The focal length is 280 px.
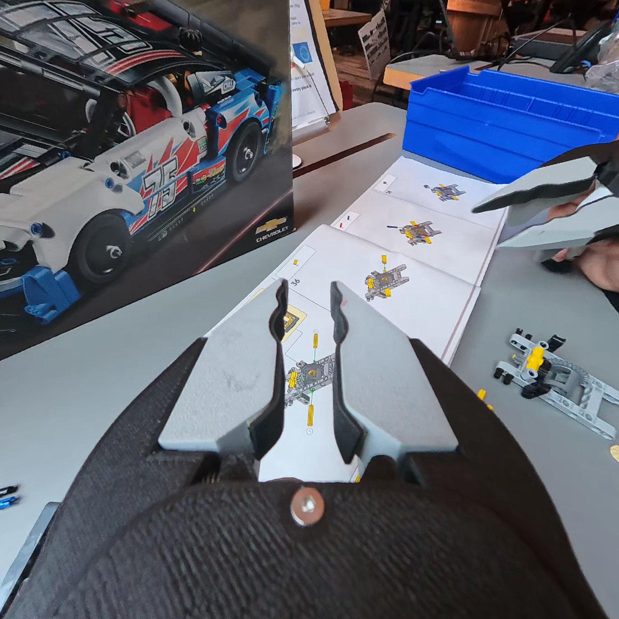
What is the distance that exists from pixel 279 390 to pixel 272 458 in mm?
148

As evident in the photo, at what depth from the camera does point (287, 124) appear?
271 millimetres

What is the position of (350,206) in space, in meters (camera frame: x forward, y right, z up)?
(0.403, 0.060, 0.147)

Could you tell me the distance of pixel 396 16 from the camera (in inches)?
107.56

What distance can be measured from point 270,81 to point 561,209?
0.305m

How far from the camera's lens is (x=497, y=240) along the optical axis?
361mm

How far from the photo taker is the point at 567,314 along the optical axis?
0.944ft

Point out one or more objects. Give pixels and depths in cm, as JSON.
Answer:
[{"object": "open instruction booklet", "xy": [422, 300], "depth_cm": 28.4}, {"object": "blue bin", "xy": [502, 125], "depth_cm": 41.3}, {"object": "part-built grey lego assembly", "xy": [556, 380], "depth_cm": 22.3}, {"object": "grey worktop", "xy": [83, 391], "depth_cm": 22.6}]

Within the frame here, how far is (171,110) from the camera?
0.212 metres

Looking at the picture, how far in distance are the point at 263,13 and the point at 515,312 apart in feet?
1.115

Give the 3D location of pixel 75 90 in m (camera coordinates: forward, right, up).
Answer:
(0.176, -0.144, 0.135)

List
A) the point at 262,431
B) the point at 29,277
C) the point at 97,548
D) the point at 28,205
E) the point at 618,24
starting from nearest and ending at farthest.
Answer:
the point at 97,548
the point at 262,431
the point at 28,205
the point at 29,277
the point at 618,24

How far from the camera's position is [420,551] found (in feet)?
0.146

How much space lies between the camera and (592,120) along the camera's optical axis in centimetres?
47.8

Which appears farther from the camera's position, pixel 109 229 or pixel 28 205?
pixel 109 229

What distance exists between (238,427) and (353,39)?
4423 mm

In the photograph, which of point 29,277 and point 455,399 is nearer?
point 455,399

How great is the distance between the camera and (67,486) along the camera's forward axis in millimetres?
186
